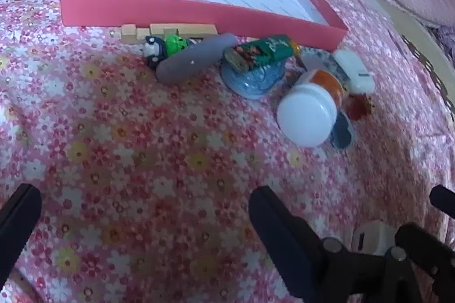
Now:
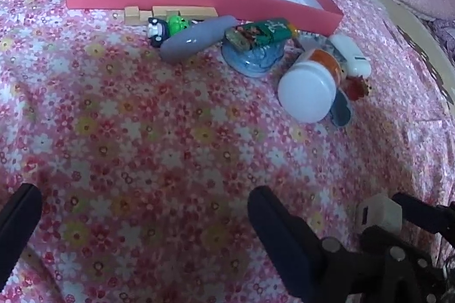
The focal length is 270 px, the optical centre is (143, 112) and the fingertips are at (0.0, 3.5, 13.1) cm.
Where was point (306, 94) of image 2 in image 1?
[305, 120]
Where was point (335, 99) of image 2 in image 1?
[335, 122]
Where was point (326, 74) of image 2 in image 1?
[327, 98]
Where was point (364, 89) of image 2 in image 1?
[366, 107]
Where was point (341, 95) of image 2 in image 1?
[342, 116]
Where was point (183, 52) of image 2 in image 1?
[180, 73]
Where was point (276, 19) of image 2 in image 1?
[277, 36]
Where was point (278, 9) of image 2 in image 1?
[280, 26]
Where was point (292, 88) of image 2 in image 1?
[291, 113]
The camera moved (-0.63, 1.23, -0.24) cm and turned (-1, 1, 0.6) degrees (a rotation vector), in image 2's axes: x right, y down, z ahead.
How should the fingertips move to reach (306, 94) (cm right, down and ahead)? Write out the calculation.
In image 1: (305, 120)
Lens distortion: too large to triangulate
Estimated depth ≈ 15.3 cm
Right of the camera ≈ 10.7 cm
Down from the camera ≈ -1.1 cm
Offset = (right, down, depth) − fingertips = (10.7, -1.1, 15.3) − (0.0, 3.5, 13.1) = (10.7, -4.6, 2.2) cm
If I closed now, would that point be between the fingertips? no
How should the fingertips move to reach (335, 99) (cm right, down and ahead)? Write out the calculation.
In image 1: (335, 122)
Lens distortion: too large to triangulate
Estimated depth ≈ 15.7 cm
Right of the camera ≈ 13.7 cm
Down from the camera ≈ -0.9 cm
Offset = (right, down, depth) − fingertips = (13.7, -0.9, 15.7) − (0.0, 3.5, 13.1) = (13.7, -4.4, 2.6) cm
If I closed now, would that point be between the fingertips? no
